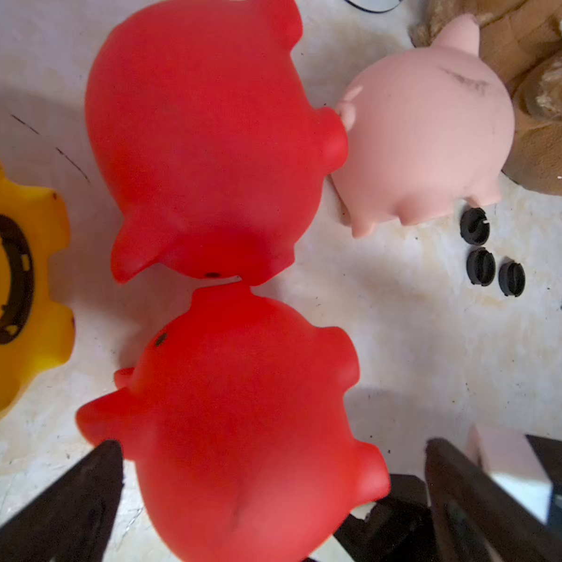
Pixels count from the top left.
From the fingertips, the distance to the red piggy bank at [225, 414] comes to 21 millimeters.
